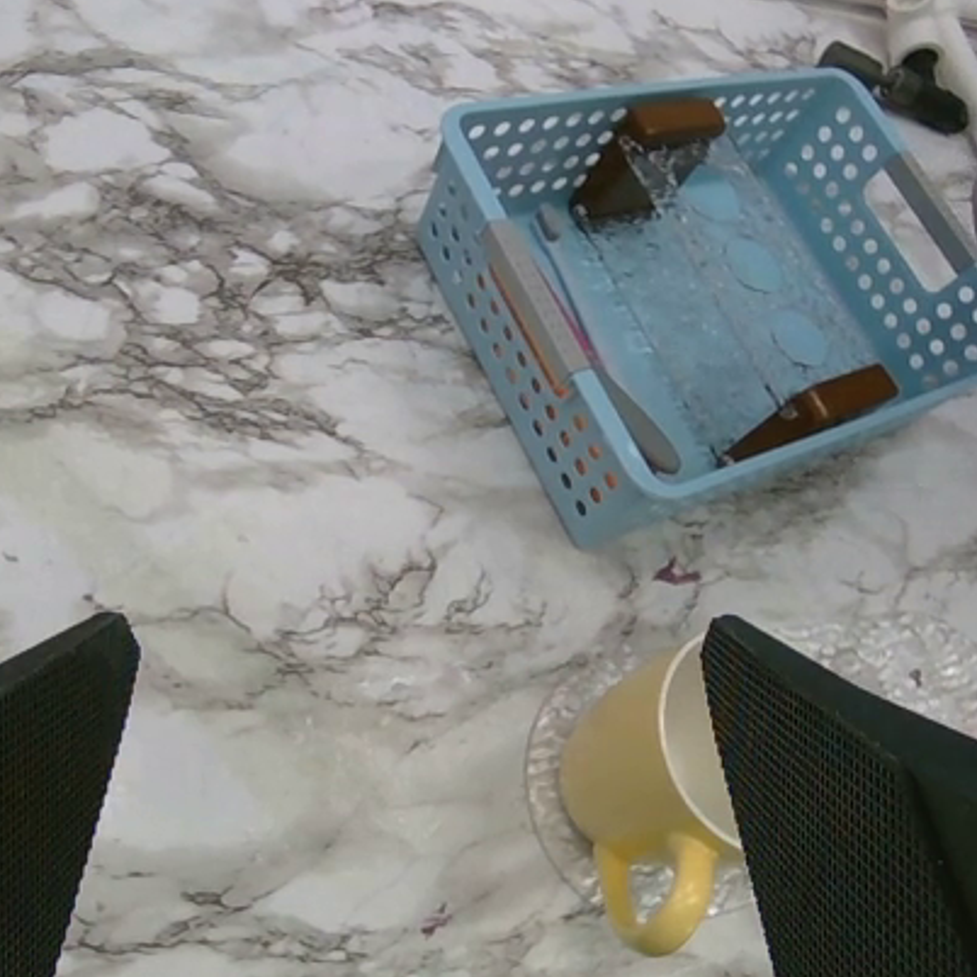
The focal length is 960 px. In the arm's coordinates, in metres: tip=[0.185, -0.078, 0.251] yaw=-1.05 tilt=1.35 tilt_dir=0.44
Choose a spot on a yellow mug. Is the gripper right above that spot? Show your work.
Yellow mug: at (642, 786)
Going straight down, the gripper lands at: (221, 843)
Offset right in the image: about 0.130 m
Offset up in the image: about 0.014 m
Image right, in the arm's axes = (cos(yaw), sin(yaw)) = (cos(-1.05), sin(-1.05)) = (0.498, -0.867)
Image up, in the arm's axes = (-sin(yaw), cos(yaw)) = (0.867, 0.498)
Move = offset right * image right + offset up * image up = 0.130 * (0.498, -0.867) + 0.014 * (0.867, 0.498) = (0.077, -0.106) m
New position = tip + move = (0.185, -0.078) + (0.077, -0.106) = (0.262, -0.184) m
Distance to move = sqrt(0.077^2 + (-0.106)^2) = 0.131 m
Lined up (within 0.02 m)? 0.131 >= 0.02, so no
